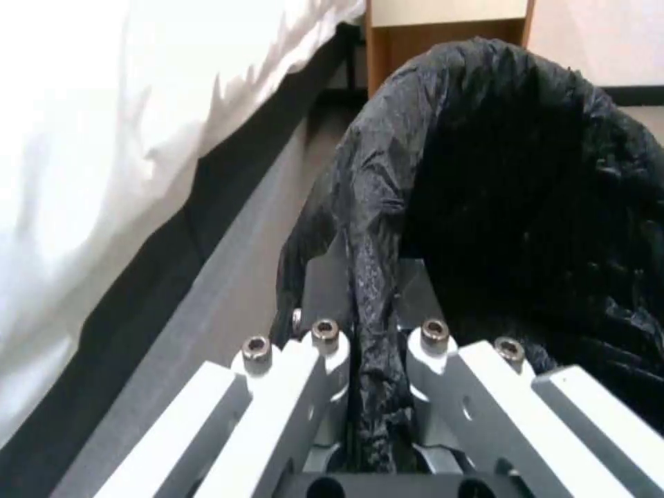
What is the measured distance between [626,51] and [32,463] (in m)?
1.449

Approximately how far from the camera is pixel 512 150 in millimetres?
173

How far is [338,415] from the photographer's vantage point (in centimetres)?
9.2

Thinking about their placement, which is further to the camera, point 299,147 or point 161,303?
point 299,147

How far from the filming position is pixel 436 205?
185mm

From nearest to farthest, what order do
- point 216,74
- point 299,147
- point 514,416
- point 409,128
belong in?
point 514,416 < point 409,128 < point 216,74 < point 299,147

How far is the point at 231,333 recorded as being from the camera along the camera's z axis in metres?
0.476

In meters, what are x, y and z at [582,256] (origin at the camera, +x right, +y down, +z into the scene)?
(0.142, 0.002, 0.192)

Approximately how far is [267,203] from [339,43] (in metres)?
0.553

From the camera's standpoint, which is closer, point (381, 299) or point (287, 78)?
point (381, 299)

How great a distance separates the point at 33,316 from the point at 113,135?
10.0 centimetres

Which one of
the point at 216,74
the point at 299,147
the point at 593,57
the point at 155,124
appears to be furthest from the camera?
the point at 593,57

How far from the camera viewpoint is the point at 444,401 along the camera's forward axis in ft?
0.281

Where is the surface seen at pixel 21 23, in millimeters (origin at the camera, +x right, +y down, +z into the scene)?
(-168, -92, 182)

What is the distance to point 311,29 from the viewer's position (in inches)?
23.52

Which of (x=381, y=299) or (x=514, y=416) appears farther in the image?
(x=381, y=299)

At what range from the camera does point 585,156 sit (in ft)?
0.572

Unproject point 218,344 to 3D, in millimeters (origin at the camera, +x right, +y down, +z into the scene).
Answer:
(-153, 92, 449)

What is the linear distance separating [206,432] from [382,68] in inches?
43.40

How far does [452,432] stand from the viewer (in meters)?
0.085

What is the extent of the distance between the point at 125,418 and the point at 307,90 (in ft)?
1.993

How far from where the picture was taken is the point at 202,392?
0.077 metres

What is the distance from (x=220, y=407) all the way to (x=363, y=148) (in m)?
0.084
